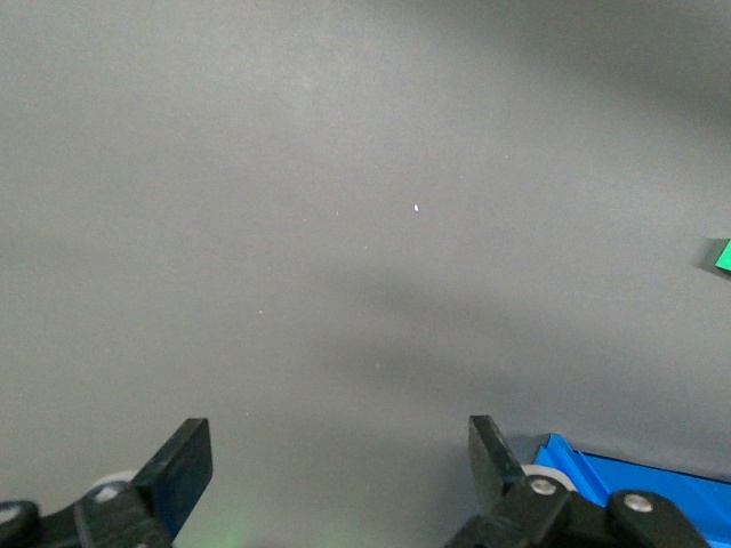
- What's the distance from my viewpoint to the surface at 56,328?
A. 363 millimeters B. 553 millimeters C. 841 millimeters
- B
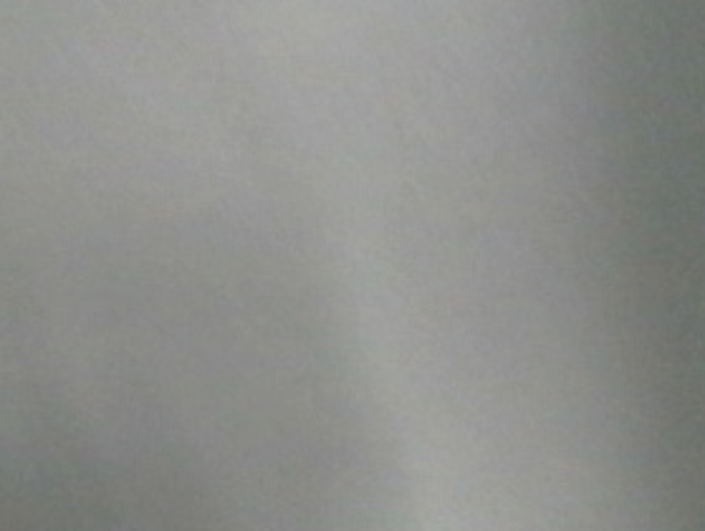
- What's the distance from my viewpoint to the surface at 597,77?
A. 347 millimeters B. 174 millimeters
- A
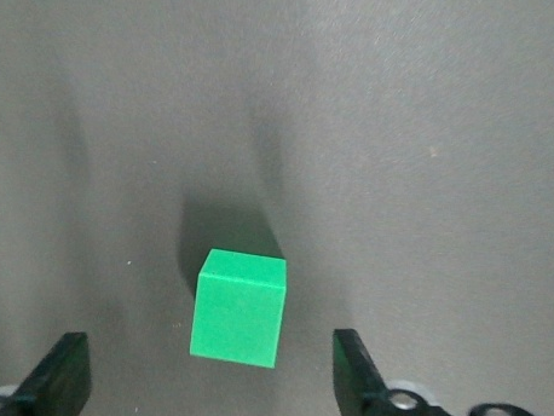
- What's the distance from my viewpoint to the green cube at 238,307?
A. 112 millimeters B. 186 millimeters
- B
